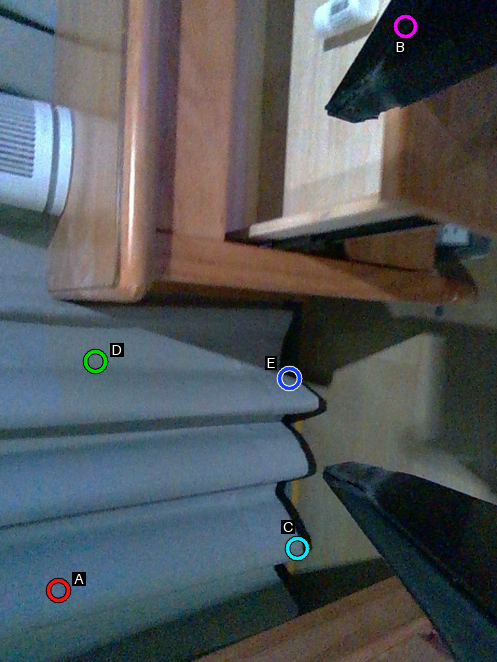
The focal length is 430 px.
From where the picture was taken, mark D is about 66cm away.
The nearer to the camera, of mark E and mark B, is mark B.
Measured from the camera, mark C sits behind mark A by 23cm.
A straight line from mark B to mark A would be 72cm long.
